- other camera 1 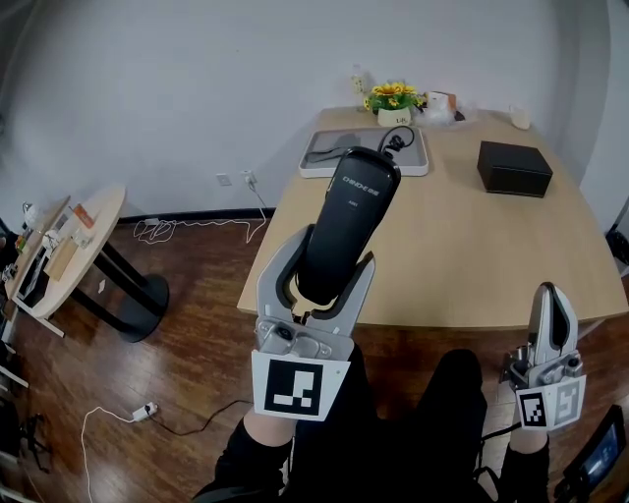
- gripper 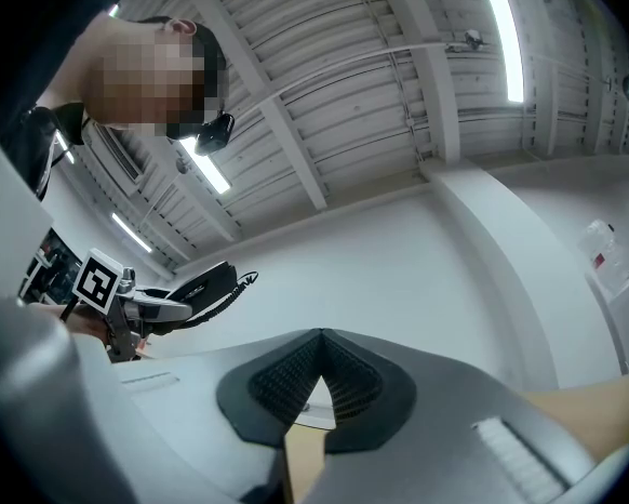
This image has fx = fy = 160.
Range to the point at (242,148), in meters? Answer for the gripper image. around 1.83m
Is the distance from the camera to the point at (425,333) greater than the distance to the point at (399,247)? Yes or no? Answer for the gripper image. no
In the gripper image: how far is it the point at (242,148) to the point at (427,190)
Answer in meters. around 2.32m
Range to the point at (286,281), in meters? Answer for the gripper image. around 1.72m
